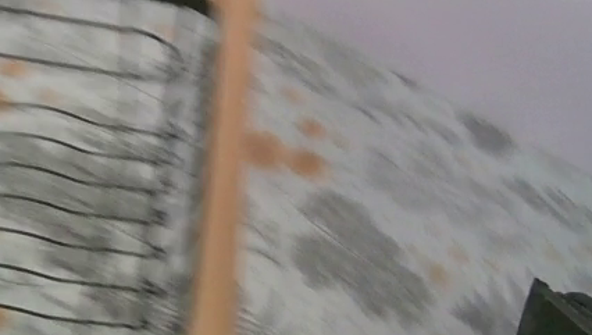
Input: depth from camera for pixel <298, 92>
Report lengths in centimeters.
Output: about 56.4 centimeters
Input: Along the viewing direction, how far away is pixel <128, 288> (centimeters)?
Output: about 43.5 centimeters
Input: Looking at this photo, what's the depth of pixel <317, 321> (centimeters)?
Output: about 46.2 centimeters
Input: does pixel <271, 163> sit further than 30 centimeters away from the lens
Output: yes
